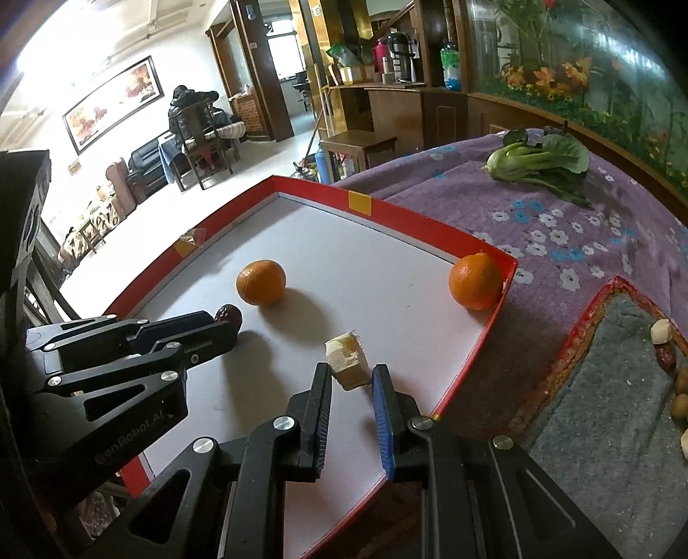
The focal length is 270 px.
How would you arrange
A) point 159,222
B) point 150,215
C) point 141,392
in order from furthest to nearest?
point 150,215 > point 159,222 > point 141,392

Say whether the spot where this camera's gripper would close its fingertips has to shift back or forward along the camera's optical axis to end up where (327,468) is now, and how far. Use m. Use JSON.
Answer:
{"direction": "back", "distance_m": 0.018}

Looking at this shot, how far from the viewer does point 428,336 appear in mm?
149

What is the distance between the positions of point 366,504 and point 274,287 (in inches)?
5.16

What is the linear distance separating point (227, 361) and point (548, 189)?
15.94 inches

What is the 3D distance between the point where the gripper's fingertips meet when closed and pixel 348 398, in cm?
1.3

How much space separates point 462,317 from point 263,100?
3.821 m

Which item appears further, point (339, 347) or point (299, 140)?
point (299, 140)

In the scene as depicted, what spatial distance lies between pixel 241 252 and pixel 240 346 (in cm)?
10.2

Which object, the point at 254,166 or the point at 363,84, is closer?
the point at 363,84

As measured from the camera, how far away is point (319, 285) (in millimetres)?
184

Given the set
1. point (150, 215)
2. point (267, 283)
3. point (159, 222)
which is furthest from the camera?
point (150, 215)

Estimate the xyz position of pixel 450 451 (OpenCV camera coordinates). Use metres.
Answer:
(0.028, 0.040, 0.061)

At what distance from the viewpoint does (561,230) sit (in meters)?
0.205

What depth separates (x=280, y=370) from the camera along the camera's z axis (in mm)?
147

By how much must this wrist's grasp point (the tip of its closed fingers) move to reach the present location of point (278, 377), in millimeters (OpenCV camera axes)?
(-41, 5, 16)

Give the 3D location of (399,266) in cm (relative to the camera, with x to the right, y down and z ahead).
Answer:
(3.7, -2.8, 18.7)

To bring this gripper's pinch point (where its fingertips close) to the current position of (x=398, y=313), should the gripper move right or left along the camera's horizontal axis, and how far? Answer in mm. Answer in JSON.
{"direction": "right", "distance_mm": 31}

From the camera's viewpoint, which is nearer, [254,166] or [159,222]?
[159,222]

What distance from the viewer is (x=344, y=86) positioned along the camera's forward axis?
1.339 meters

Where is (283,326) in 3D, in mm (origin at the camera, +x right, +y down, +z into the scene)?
(-41, 13, 166)

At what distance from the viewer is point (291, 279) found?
7.56 inches

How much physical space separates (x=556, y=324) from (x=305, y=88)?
496.0cm

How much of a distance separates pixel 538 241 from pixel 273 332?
246 millimetres

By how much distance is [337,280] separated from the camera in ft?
0.608

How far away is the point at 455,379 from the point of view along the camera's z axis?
0.390ft

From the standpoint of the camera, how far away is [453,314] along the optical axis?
15.6cm
